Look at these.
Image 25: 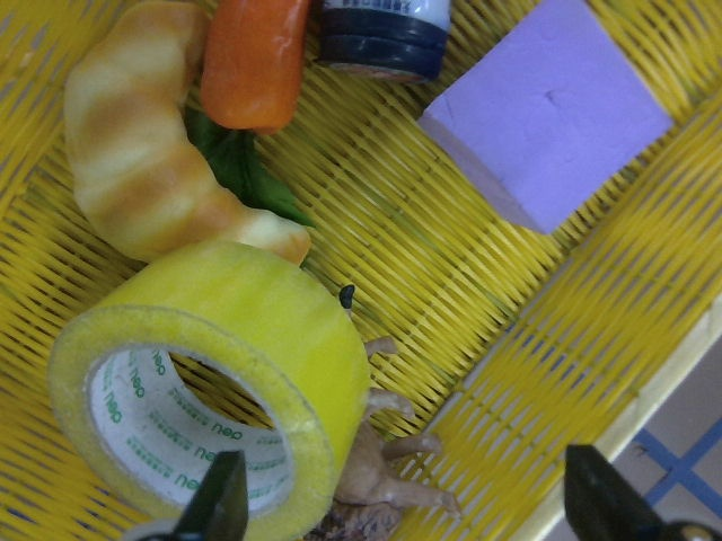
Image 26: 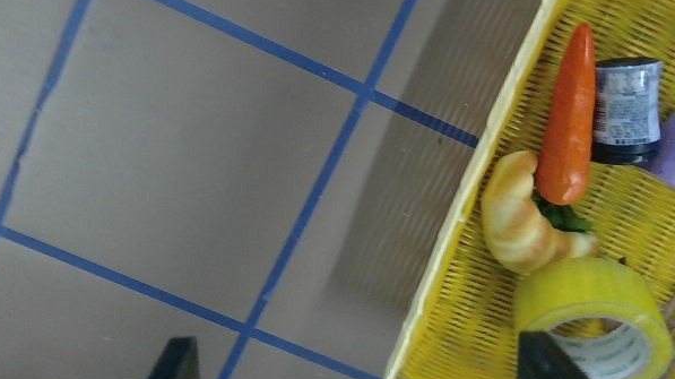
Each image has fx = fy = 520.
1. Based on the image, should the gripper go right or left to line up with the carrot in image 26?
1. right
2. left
1
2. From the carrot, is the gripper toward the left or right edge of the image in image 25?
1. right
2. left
1
